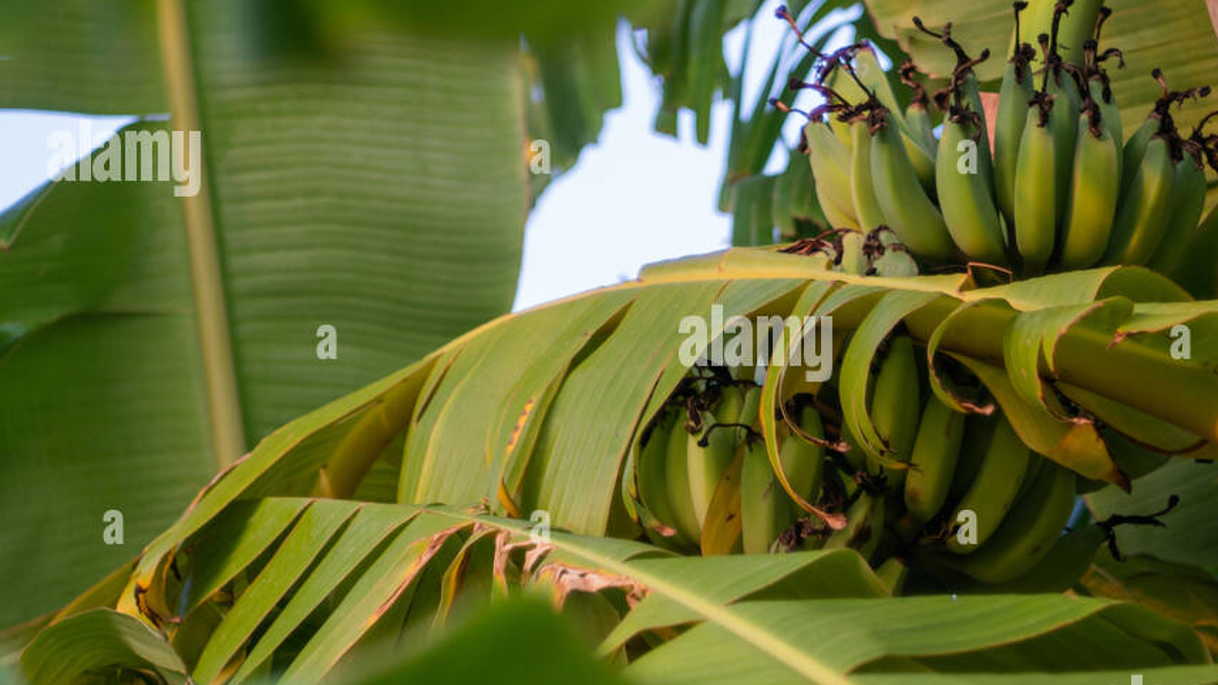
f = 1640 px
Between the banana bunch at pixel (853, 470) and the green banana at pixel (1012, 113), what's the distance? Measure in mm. 253 mm.
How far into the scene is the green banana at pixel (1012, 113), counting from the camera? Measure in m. 1.061 m.
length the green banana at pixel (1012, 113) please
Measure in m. 0.137 m.
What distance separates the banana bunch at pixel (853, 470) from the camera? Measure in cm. 104.9 cm.
